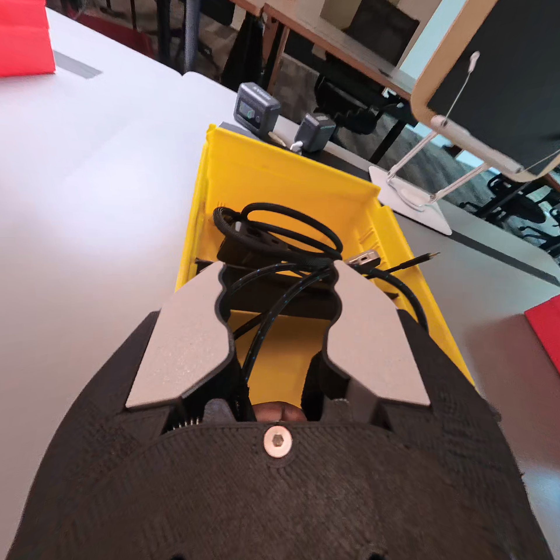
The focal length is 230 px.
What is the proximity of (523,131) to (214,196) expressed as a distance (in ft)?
1.86

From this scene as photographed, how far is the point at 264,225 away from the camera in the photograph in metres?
0.22

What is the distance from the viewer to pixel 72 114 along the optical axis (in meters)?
0.32

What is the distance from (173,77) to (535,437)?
2.770 ft

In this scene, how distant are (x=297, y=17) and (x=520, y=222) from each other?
4184 mm

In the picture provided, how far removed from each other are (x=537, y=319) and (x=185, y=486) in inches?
26.81

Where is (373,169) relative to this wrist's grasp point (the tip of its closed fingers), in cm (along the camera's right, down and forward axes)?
(23.6, -26.9, 45.0)

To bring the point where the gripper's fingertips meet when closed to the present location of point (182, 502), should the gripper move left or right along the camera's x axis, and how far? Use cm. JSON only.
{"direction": "left", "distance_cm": 1.7}

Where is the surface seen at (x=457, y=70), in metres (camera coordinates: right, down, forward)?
(0.287, -0.339, 0.380)

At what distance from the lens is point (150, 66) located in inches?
18.29

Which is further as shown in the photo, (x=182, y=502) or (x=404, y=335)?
(x=404, y=335)

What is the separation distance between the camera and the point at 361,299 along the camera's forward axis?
0.10 meters

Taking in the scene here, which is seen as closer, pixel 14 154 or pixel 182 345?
pixel 182 345

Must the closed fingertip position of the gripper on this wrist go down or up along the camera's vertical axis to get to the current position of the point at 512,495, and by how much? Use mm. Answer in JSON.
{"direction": "down", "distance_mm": 51}

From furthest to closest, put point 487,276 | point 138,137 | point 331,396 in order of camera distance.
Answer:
point 487,276 → point 138,137 → point 331,396

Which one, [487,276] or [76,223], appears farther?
[487,276]

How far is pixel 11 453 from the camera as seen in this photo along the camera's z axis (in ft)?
0.46

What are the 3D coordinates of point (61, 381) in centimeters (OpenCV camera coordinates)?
(-15.4, 7.2, 16.6)

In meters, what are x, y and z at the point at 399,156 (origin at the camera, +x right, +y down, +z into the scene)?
(1.572, -1.630, 3.100)

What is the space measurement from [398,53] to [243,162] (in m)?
2.41

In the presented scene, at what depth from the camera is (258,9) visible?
44.44 inches

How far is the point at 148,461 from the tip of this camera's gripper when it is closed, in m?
0.11

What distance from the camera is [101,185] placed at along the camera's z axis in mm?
269

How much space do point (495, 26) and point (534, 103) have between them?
0.15 m

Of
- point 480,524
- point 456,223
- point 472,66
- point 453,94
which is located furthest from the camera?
point 456,223

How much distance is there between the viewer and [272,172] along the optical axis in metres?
0.26

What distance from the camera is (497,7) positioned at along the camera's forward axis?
338 millimetres
